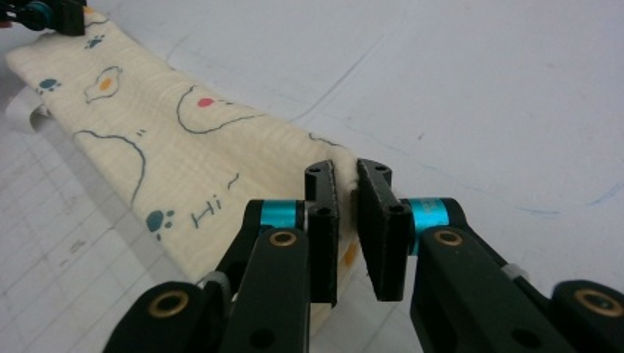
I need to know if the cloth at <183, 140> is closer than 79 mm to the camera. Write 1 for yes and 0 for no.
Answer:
0
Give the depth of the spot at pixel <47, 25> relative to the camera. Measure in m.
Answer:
0.238 m
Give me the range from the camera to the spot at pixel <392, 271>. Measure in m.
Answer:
0.076 m
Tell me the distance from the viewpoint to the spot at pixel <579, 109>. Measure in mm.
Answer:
140 mm
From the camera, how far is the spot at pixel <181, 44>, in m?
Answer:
0.246 m
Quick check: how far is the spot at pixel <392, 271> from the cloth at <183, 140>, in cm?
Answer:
12.3 cm
